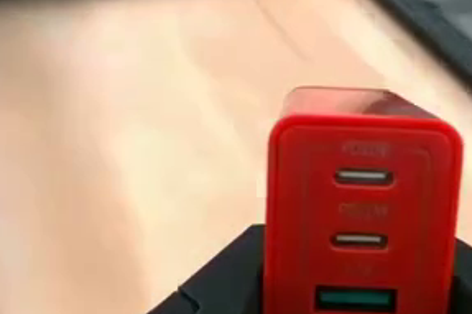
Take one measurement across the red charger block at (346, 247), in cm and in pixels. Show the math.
True span: about 2.7 cm
Edges: (265, 243), (452, 254)
Span in pixels = sqrt((452 - 265)^2 + (254 - 243)^2) = 187 px
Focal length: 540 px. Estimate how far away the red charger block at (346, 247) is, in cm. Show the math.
Distance = focal length * true span / span in pixels = 540 * 2.7 / 187 = 7.8 cm
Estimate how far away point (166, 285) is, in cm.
30.8
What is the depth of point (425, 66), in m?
0.478
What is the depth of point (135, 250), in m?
0.324
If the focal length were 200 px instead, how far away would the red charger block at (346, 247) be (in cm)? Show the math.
Distance = focal length * true span / span in pixels = 200 * 2.7 / 187 = 2.9 cm
